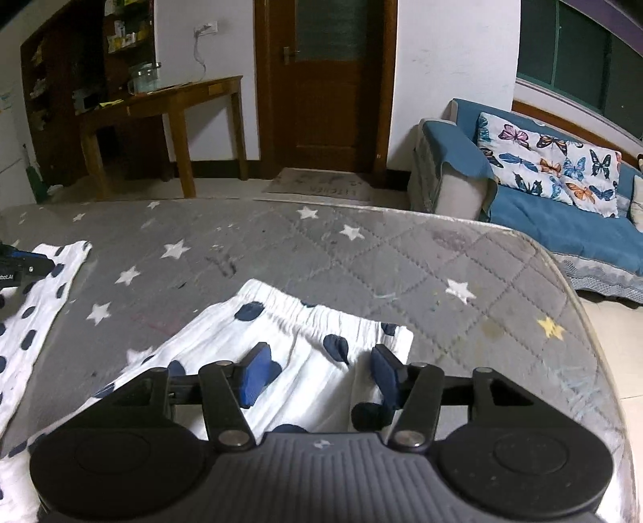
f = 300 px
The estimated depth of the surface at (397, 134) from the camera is 1.66 meters.
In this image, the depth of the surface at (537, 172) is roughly 1.23 meters.
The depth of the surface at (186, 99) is 1.10 meters.
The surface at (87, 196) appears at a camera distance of 2.04 meters.
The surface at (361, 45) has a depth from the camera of 1.49 meters.
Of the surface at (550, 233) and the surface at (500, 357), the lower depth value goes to the surface at (500, 357).
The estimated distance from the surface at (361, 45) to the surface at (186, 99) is 1.19 meters.
